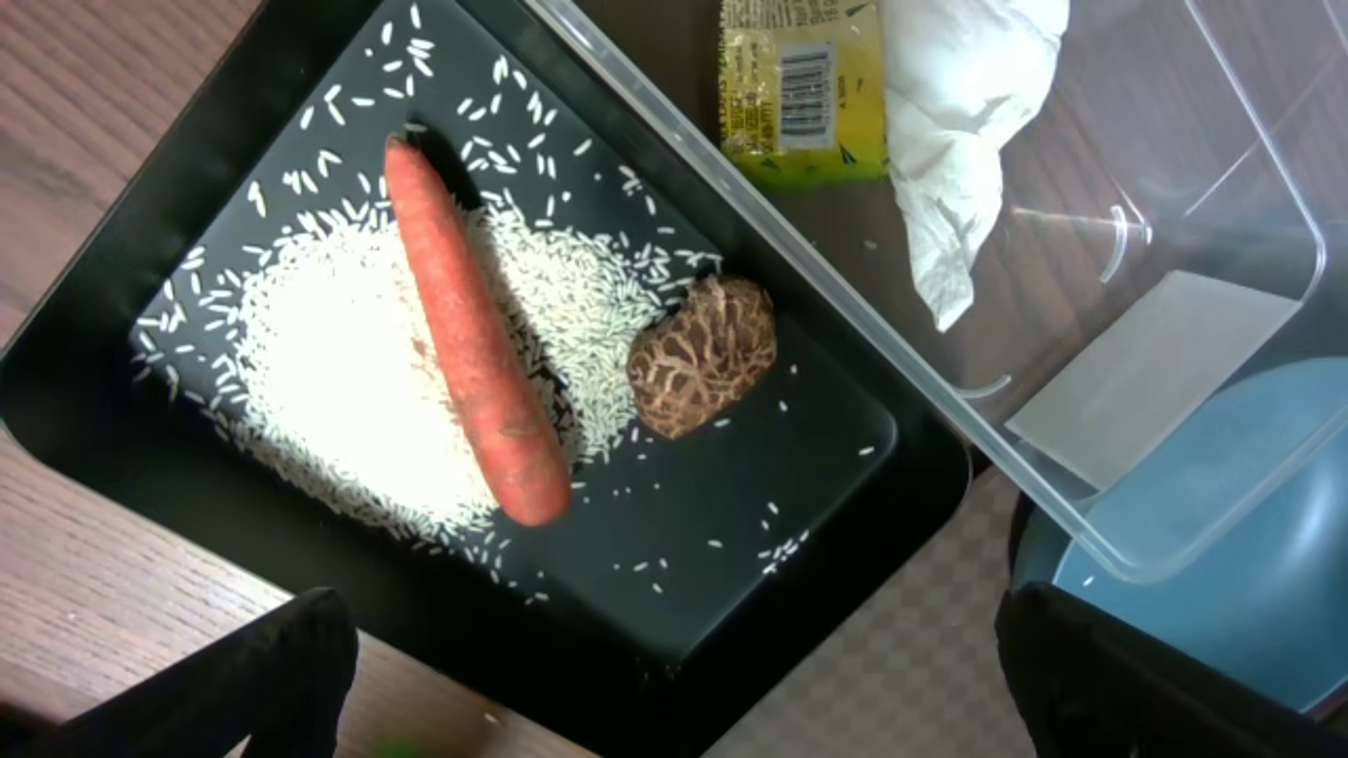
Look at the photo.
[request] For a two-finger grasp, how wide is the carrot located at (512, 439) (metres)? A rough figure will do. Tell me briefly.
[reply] 0.02m, roughly.
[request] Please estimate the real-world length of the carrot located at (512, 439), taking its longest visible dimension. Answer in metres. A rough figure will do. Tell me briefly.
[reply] 0.13m or so.
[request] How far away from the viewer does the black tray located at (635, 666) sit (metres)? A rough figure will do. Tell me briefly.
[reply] I'd estimate 0.31m.
